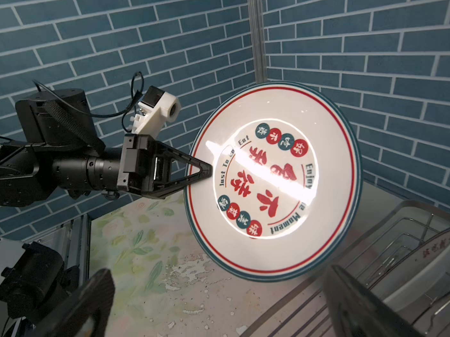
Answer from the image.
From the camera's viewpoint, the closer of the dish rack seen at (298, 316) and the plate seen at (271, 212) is the plate.
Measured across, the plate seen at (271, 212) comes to 15.2 cm.
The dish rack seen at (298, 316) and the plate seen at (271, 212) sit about 25.2 cm from each other.
